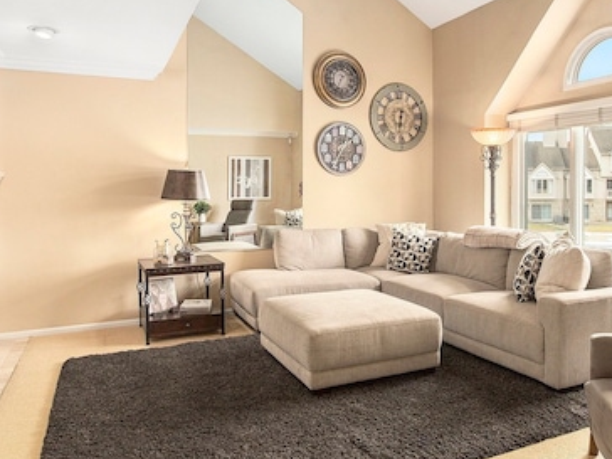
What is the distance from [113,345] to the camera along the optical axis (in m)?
4.39

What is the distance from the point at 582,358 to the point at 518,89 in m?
2.81

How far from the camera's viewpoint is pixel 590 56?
436 cm

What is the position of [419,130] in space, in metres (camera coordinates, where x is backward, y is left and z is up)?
(-5.82, -1.24, 1.08)

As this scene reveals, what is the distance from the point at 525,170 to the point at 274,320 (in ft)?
9.76

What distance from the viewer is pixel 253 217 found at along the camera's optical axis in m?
5.38

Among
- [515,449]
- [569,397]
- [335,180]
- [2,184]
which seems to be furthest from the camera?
[335,180]

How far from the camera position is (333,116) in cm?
540

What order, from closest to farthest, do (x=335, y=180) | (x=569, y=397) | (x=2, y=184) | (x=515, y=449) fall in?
1. (x=515, y=449)
2. (x=569, y=397)
3. (x=2, y=184)
4. (x=335, y=180)

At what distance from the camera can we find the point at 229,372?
11.7 feet

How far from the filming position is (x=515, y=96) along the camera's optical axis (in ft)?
16.4

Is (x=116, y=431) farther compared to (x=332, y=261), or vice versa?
(x=332, y=261)

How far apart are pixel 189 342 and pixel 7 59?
263cm

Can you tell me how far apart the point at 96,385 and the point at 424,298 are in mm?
2264

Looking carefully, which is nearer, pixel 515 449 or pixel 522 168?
pixel 515 449

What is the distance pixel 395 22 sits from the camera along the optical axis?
5.64 meters

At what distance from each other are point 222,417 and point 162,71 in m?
3.22

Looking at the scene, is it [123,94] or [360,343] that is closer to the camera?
[360,343]

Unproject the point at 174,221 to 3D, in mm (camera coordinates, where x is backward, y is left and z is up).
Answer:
(-5092, 1181, 85)

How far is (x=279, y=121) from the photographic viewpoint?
543 centimetres

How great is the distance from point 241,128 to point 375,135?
138 centimetres

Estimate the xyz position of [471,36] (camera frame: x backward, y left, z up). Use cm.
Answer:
(-520, -164, 191)

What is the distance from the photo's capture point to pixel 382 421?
2.77 m
